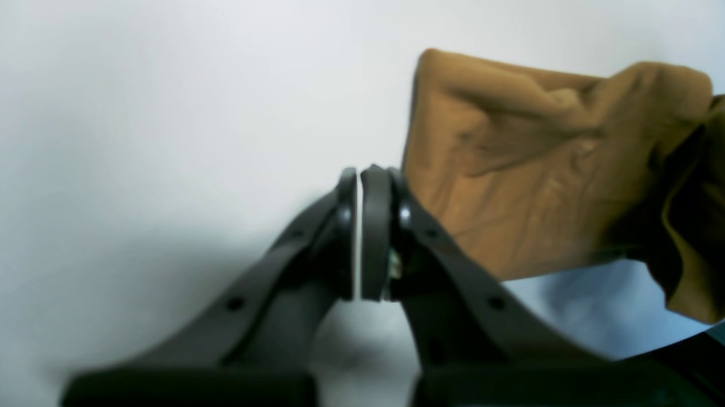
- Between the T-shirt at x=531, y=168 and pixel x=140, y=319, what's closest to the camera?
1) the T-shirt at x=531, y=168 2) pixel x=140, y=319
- 2
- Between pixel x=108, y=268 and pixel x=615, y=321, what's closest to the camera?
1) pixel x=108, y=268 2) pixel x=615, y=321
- 1
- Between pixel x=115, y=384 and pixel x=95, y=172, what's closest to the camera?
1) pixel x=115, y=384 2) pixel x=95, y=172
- 1
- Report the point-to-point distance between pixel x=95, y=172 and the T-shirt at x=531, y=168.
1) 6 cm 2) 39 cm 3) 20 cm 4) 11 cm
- 3
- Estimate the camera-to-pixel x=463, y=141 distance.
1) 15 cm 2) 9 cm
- 1
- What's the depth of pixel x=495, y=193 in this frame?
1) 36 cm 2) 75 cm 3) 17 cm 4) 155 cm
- 3
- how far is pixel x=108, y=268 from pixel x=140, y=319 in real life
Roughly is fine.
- 3 cm.
